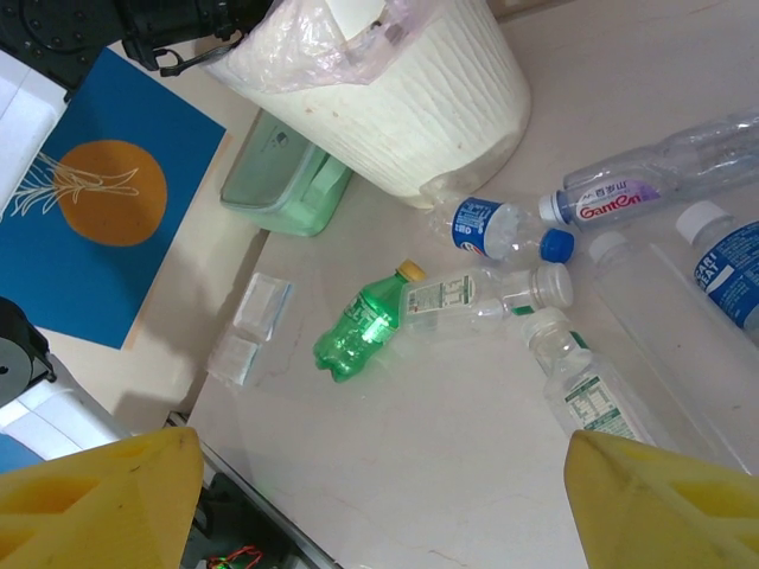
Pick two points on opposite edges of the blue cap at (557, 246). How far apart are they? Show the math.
True span: about 3.1 cm
Edge pixels: (541, 242), (573, 250)
Span in the image = sqrt((573 - 541)^2 + (250 - 242)^2) = 33 px
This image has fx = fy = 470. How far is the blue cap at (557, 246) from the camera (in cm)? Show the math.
Distance from the camera = focal length * true span / span in the image = 470 * 3.1 / 33 = 44.2 cm
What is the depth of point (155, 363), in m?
0.792
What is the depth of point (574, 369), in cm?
34.7
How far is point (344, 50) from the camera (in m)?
0.362
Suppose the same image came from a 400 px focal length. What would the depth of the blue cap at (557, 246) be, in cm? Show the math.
Distance from the camera = focal length * true span / span in the image = 400 * 3.1 / 33 = 37.6 cm
